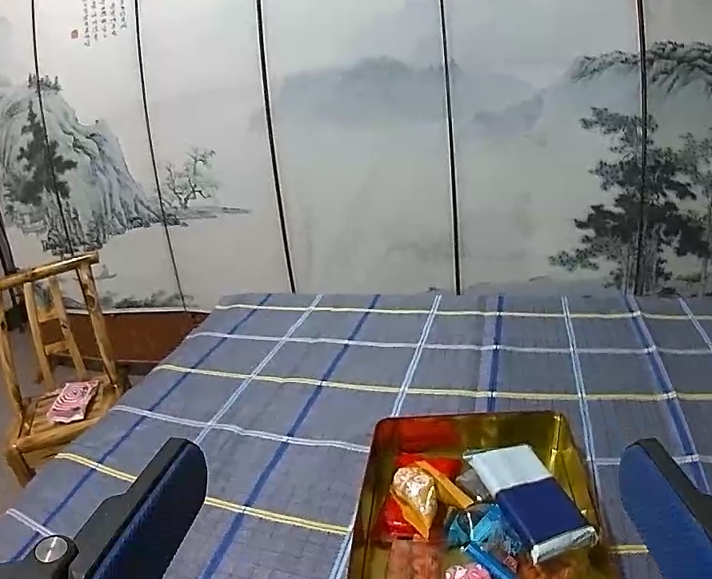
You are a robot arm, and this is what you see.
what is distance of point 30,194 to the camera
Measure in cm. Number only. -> 169.6
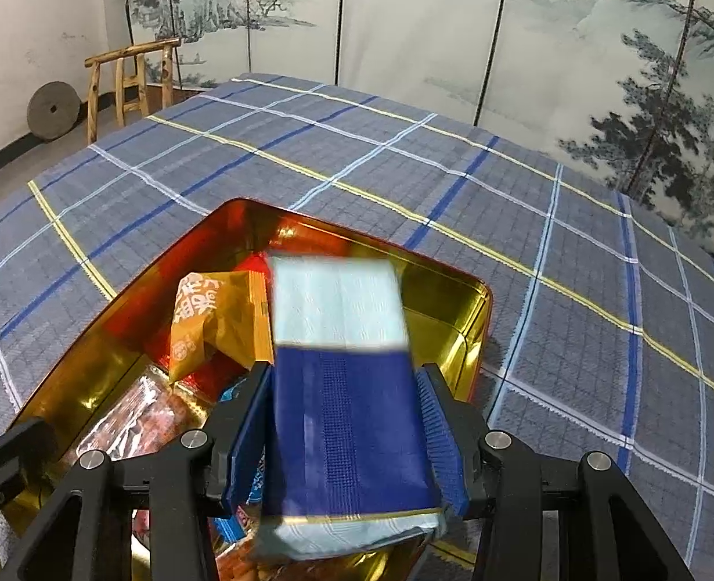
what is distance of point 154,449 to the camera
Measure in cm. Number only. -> 14.0
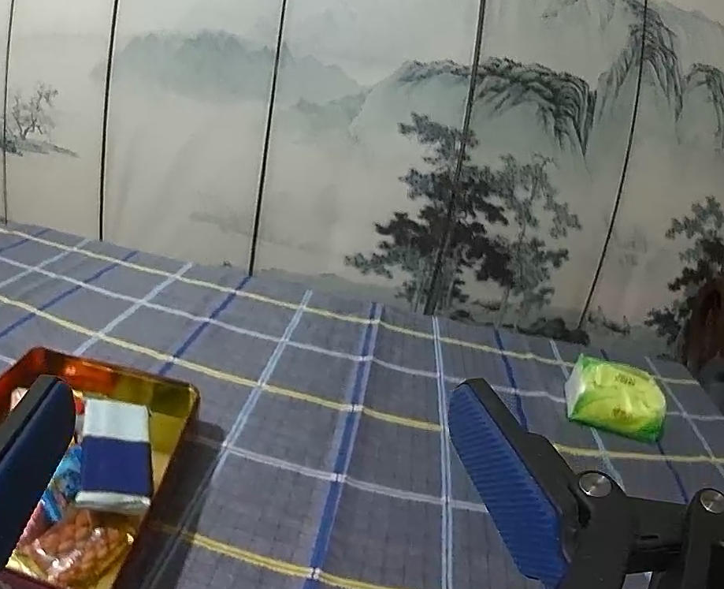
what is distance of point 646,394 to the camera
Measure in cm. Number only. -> 54.6
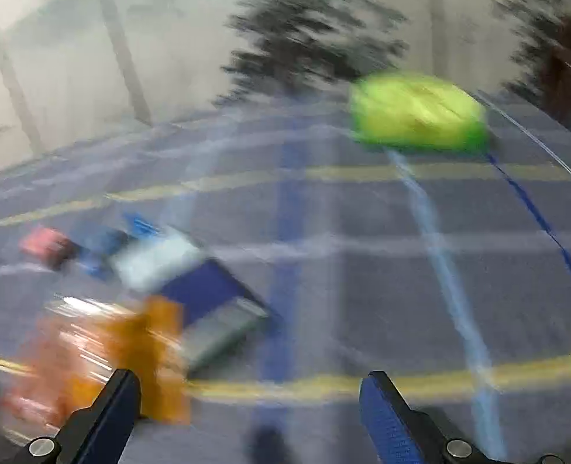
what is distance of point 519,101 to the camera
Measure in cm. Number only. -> 50.5
